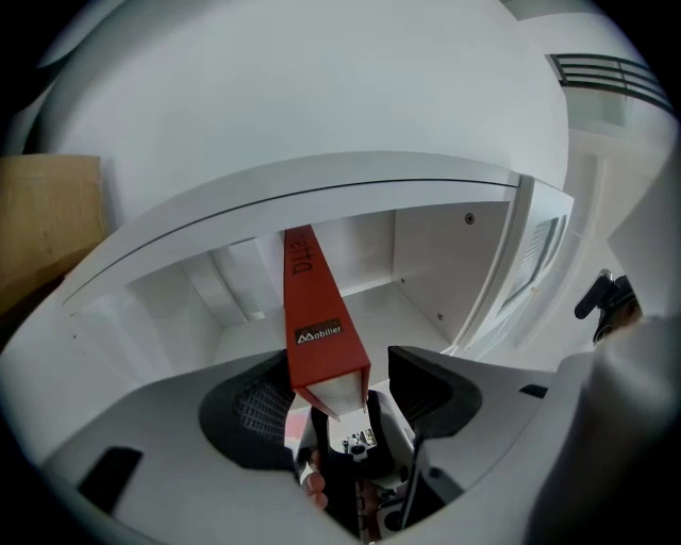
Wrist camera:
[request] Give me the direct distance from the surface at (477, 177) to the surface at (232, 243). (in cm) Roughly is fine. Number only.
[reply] 16
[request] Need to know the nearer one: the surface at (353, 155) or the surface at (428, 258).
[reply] surface at (353, 155)
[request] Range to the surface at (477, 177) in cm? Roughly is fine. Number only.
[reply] 9
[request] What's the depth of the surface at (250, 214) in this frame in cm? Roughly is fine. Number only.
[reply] 6
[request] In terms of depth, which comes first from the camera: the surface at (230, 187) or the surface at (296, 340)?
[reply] surface at (230, 187)
